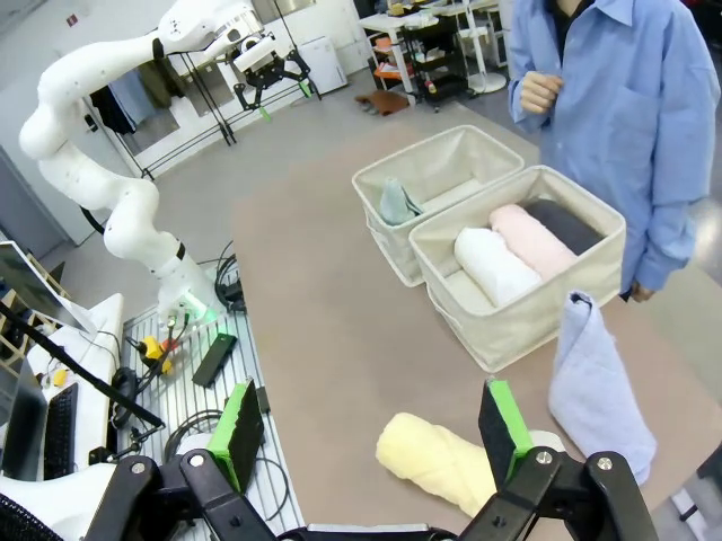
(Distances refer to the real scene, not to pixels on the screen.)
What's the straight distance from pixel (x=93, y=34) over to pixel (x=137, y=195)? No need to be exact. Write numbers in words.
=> Three hundred fifty-eight centimetres
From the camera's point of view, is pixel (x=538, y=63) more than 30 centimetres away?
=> Yep
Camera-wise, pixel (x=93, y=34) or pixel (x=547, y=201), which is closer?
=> Pixel (x=547, y=201)
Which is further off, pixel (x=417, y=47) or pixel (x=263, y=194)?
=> Pixel (x=417, y=47)
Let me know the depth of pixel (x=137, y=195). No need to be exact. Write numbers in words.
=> Eighty-eight centimetres
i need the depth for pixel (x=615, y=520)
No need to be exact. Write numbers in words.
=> Seven centimetres
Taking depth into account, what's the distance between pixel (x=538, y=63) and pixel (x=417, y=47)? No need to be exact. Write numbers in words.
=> Two hundred fifty-seven centimetres
